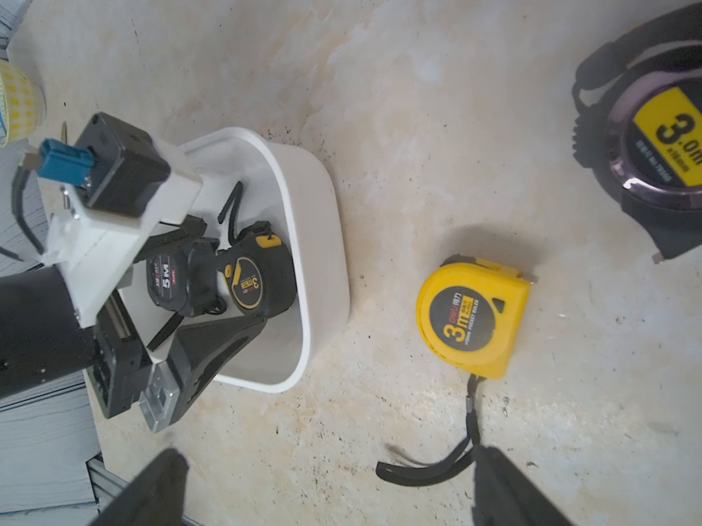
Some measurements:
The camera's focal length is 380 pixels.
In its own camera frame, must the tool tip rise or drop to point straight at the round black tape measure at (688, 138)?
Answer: up
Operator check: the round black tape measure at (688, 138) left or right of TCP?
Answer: right
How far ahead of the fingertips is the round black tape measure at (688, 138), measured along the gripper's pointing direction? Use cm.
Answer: 7.6
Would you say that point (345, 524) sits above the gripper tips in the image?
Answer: no
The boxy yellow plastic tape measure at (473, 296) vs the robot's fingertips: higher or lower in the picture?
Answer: higher
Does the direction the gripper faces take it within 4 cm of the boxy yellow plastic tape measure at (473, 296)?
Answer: no
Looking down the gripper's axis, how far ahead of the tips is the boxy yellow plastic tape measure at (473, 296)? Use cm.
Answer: 10.8
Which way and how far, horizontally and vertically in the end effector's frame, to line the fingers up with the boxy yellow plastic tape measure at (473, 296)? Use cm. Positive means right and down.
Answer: 7.4, 2.9
